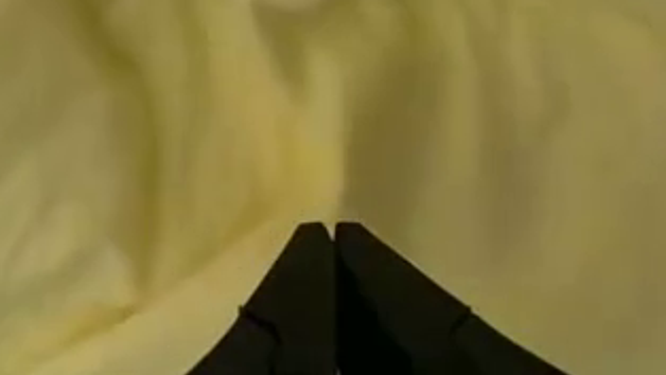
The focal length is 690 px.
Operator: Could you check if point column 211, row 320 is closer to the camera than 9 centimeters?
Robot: nope
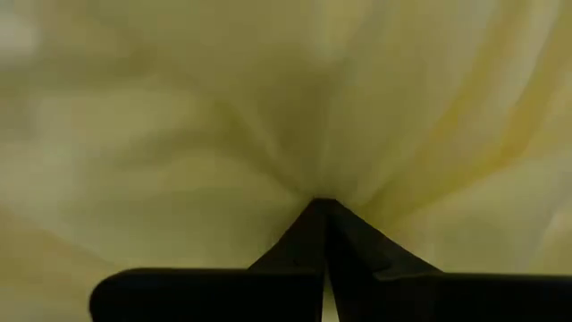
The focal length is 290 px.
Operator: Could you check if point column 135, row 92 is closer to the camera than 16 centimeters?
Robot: yep
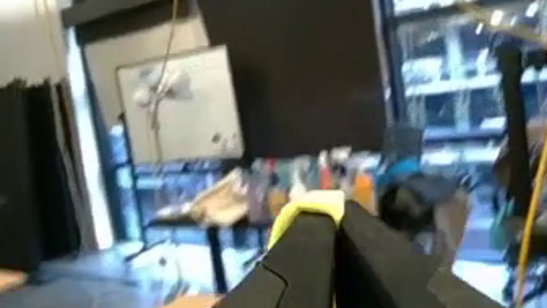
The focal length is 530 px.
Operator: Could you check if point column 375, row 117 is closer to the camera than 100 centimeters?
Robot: nope
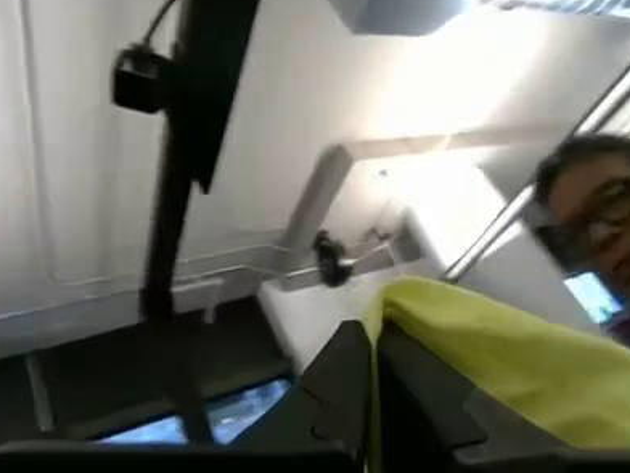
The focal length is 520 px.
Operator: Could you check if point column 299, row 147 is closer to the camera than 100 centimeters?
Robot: nope
